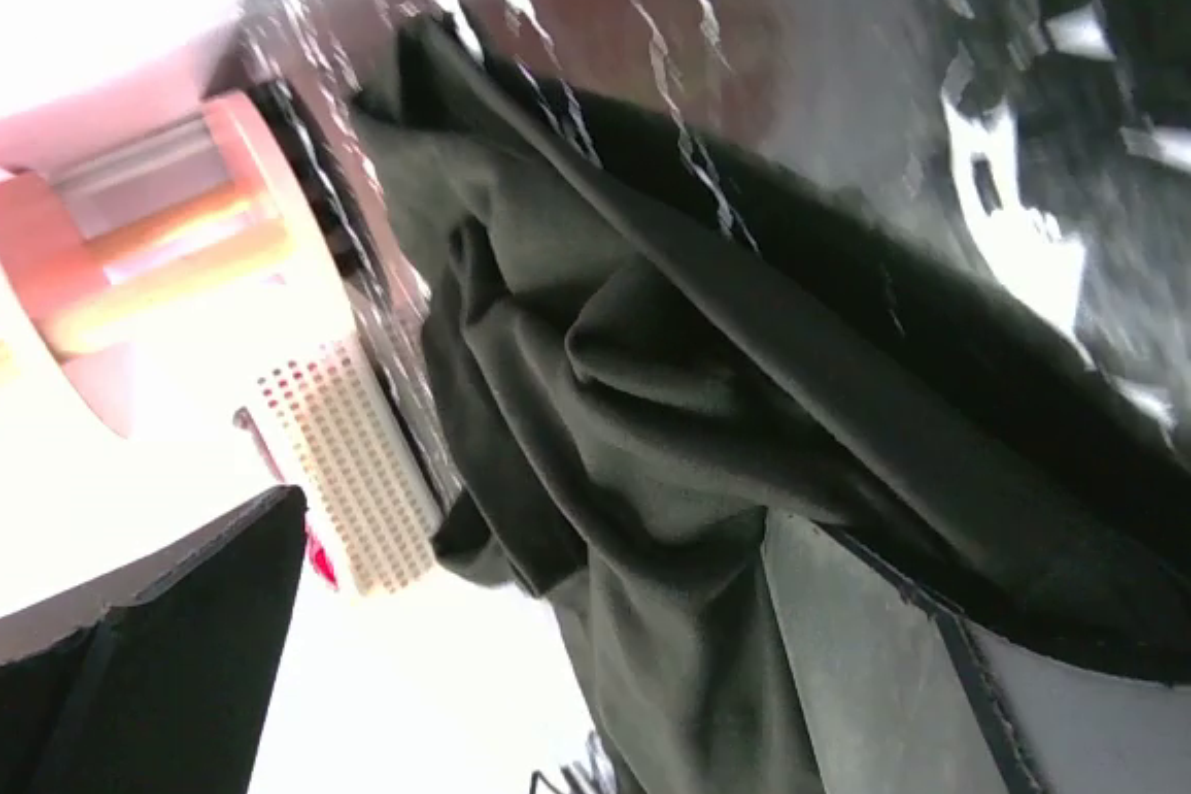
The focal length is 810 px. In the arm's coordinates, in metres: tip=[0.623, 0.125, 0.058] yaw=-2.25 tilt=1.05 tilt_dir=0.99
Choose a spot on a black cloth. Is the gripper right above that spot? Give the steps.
Black cloth: pixel (652, 380)
Where the gripper would land: (592, 457)
Offset right in the image: about 0.005 m
Offset up in the image: about 0.026 m
Image right, in the arm's axes = (cos(yaw), sin(yaw)) = (cos(-2.25), sin(-2.25)) = (-0.628, -0.778)
Image up, in the arm's axes = (-sin(yaw), cos(yaw)) = (0.778, -0.628)
Move = offset right * image right + offset up * image up = 0.005 * (-0.628, -0.778) + 0.026 * (0.778, -0.628) = (0.017, -0.020) m
Target = tip + move = (0.623, 0.125) + (0.017, -0.020) = (0.640, 0.105) m
Distance to move = sqrt(0.017^2 + (-0.020)^2) = 0.026 m
Lined up (within 0.02 m)? 0.026 >= 0.02, so no
